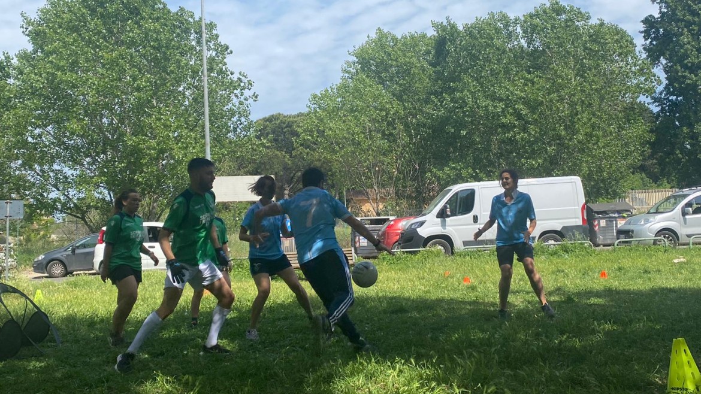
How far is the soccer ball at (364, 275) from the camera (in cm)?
602.7
